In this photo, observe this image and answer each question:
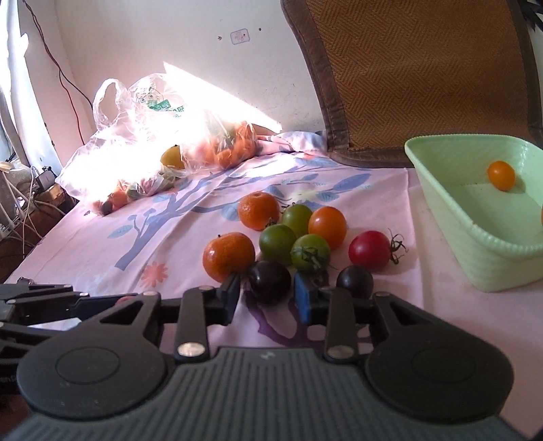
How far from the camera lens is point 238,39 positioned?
34.6cm

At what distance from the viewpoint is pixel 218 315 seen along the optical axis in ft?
0.31

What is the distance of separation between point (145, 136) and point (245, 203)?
29.9 centimetres

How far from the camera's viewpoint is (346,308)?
8.1 centimetres

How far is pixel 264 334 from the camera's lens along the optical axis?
0.14m

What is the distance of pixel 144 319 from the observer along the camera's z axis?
6.8 centimetres

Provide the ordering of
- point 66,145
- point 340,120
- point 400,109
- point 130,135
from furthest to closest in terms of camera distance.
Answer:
point 66,145 → point 130,135 → point 340,120 → point 400,109

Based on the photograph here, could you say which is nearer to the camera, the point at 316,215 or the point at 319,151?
the point at 316,215

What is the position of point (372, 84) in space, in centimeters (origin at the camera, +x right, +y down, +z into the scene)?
(15.3, -18.9, 30.4)

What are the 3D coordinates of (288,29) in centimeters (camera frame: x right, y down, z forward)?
(3.6, -28.7, 30.9)

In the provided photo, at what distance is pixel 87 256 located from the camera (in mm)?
275

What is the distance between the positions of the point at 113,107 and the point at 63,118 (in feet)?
1.23

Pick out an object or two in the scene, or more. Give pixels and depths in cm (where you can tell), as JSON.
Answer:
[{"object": "dark tomato", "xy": [269, 281], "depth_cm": 14.6}, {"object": "small orange fruit", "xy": [501, 175]}]

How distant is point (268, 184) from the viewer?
300 millimetres

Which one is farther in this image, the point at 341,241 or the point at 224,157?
the point at 224,157

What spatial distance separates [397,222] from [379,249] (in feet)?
0.19

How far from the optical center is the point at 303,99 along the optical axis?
1.240 ft

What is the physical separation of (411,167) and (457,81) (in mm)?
159
